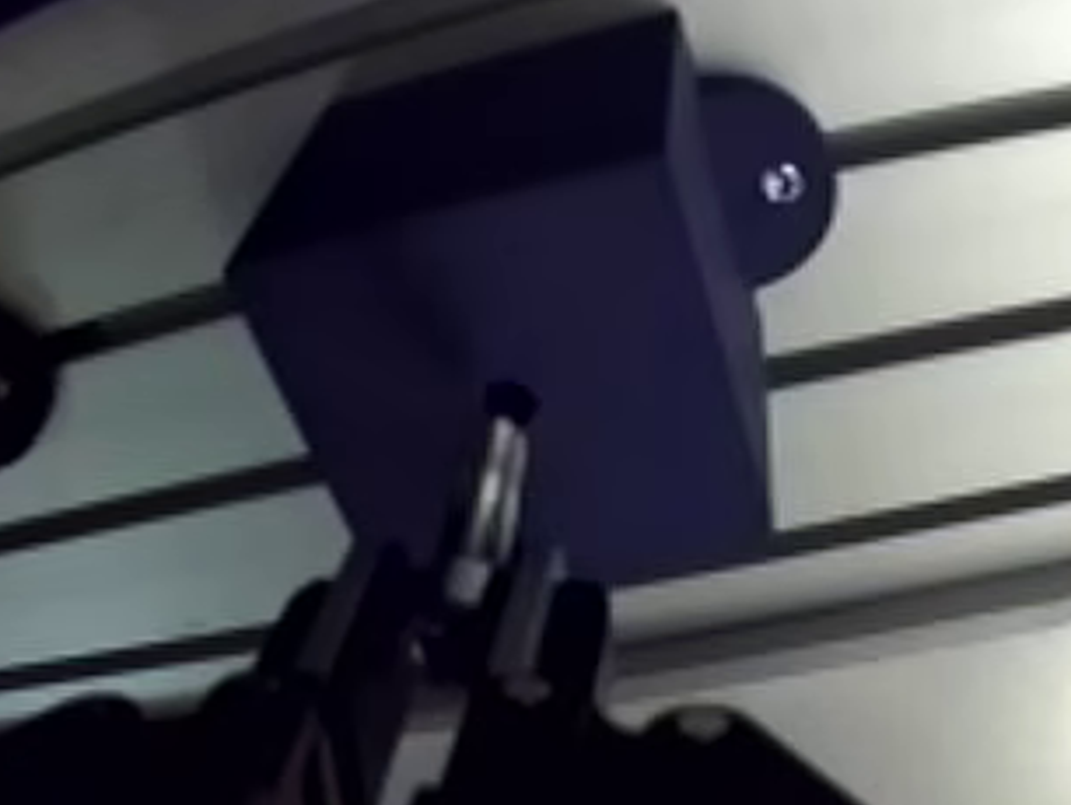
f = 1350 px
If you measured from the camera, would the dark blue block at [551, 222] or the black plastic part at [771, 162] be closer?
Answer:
dark blue block
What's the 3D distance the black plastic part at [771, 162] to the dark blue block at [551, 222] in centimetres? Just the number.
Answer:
7.0
